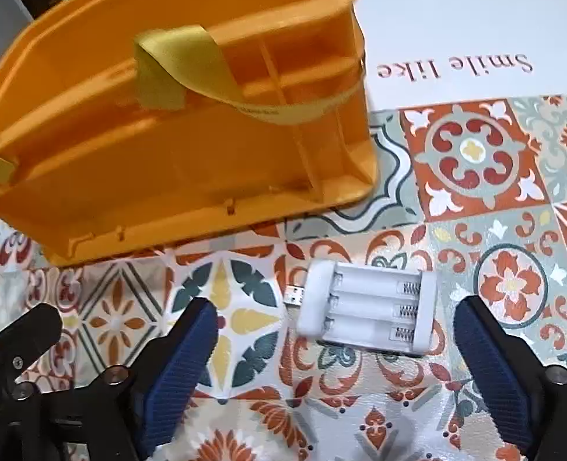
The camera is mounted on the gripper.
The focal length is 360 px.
Between point (545, 87) and point (447, 287), the one closer to the camera is point (447, 287).
The picture puts point (275, 323) at a depth of 218 millimetres.
Ranking point (475, 305) and point (468, 459) by depth, the farther comes out as point (468, 459).
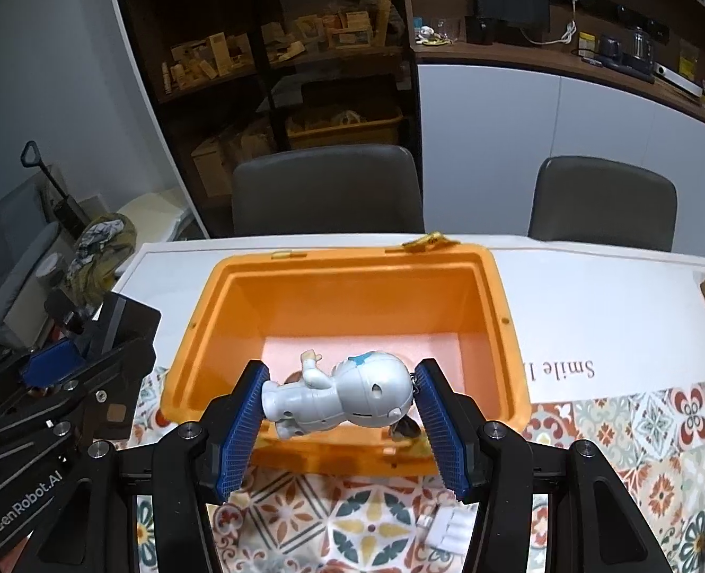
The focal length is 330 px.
Between point (186, 72) and point (241, 368), the one closer to the camera is point (241, 368).
The picture puts point (455, 211) at a depth of 957 millimetres.
Ranking point (532, 352) and point (183, 46) by depth, the farther comes out as point (183, 46).
